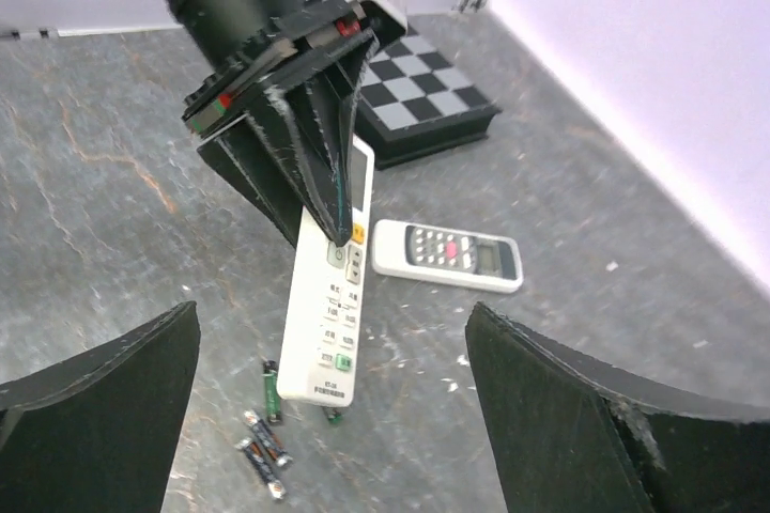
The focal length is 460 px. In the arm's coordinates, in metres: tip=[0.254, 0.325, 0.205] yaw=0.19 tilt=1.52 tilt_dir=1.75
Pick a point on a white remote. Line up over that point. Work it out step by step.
White remote: pixel (316, 374)
Going straight down, the gripper lands at: (307, 386)
Error right in the image ≈ 0.003 m
Error up in the image ≈ 0.006 m
Image right, in the arm's axes = (cos(yaw), sin(yaw)) = (cos(0.19), sin(0.19)) = (0.982, 0.189)
Image up, in the arm's axes = (-sin(yaw), cos(yaw)) = (-0.189, 0.982)
Move = error right · image right + error up · image up = 0.003 · (0.982, 0.189) + 0.006 · (-0.189, 0.982) = (0.002, 0.006) m
Goal = tip + move = (0.254, 0.325) + (0.002, 0.006) = (0.256, 0.331) m
Length of the move = √(0.002² + 0.006²) = 0.006 m
Lined up before moving (within 0.02 m)? 0.006 < 0.02, so yes
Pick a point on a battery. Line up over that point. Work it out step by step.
Battery: pixel (268, 440)
Going straight down, the gripper lands at: (307, 386)
Error right in the image ≈ -0.012 m
Error up in the image ≈ 0.006 m (as if seen from straight overhead; perspective puts the point's pixel below the landing spot)
Image right, in the arm's axes = (cos(yaw), sin(yaw)) = (cos(0.19), sin(0.19)) = (0.982, 0.189)
Image up, in the arm's axes = (-sin(yaw), cos(yaw)) = (-0.189, 0.982)
Move = error right · image right + error up · image up = -0.012 · (0.982, 0.189) + 0.006 · (-0.189, 0.982) = (-0.013, 0.004) m
Goal = tip + move = (0.254, 0.325) + (-0.013, 0.004) = (0.241, 0.329) m
Length of the move = √((-0.013)² + 0.004²) = 0.014 m
Lined up before moving (within 0.02 m)? 0.014 < 0.02, so yes
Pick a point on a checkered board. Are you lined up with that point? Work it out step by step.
Checkered board: pixel (426, 111)
Going straight down, the gripper lands at: (307, 386)
Error right in the image ≈ 0.122 m
Error up in the image ≈ 0.334 m
Image right, in the arm's axes = (cos(yaw), sin(yaw)) = (cos(0.19), sin(0.19)) = (0.982, 0.189)
Image up, in the arm's axes = (-sin(yaw), cos(yaw)) = (-0.189, 0.982)
Move = error right · image right + error up · image up = 0.122 · (0.982, 0.189) + 0.334 · (-0.189, 0.982) = (0.057, 0.351) m
Goal = tip + move = (0.254, 0.325) + (0.057, 0.351) = (0.311, 0.676) m
Length of the move = √(0.057² + 0.351²) = 0.356 m
Lined up (within 0.02 m)? 0.356 ≥ 0.02, so no
